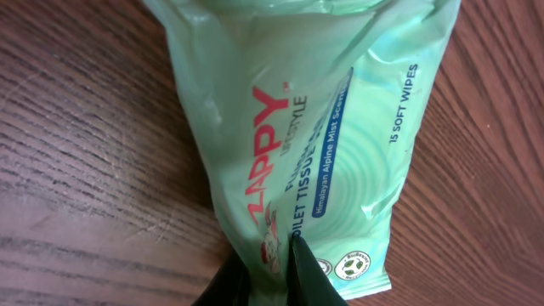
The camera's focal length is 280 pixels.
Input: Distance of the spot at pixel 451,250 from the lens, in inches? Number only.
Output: 6.0
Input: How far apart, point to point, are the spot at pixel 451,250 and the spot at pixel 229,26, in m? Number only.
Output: 0.164
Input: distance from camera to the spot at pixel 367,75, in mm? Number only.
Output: 95
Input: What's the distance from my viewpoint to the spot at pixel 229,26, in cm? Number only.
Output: 7.8
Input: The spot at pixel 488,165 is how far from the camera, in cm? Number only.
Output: 13.5
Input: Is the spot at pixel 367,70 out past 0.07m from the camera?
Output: yep
